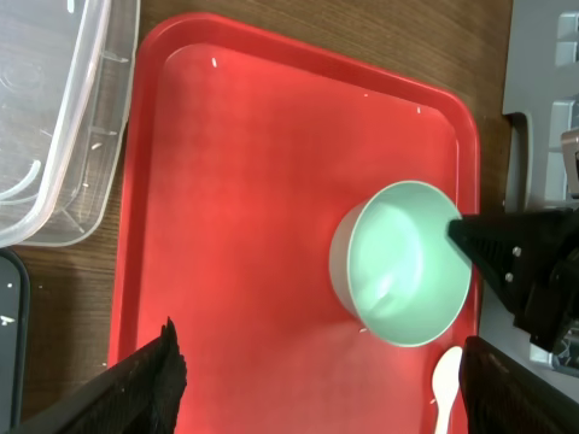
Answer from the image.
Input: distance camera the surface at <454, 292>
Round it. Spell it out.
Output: thirty centimetres
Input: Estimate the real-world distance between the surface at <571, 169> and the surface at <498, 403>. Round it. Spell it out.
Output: twenty centimetres
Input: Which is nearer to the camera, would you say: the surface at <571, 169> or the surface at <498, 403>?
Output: the surface at <498, 403>
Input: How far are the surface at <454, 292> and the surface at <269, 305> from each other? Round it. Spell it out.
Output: fourteen centimetres
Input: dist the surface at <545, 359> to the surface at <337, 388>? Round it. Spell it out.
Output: nineteen centimetres
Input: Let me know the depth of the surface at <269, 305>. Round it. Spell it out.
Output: twenty-eight centimetres
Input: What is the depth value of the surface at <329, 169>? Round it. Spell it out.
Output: thirty-one centimetres
